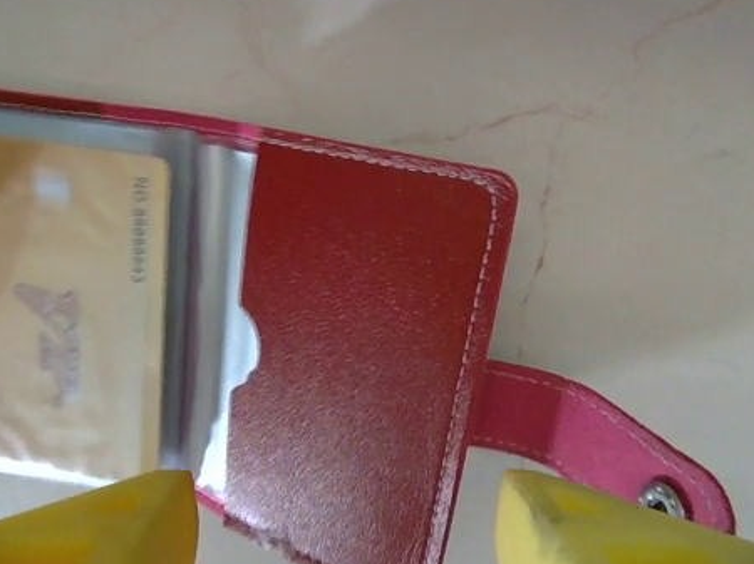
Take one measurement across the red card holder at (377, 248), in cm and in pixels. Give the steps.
True span ≈ 10.2 cm
Opposite edges: (258, 539), (332, 141)
Apparent span = √((332 − 258)² + (539 − 141)²) = 405 px
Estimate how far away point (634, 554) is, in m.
0.070
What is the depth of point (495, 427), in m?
0.152
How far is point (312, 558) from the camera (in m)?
0.163
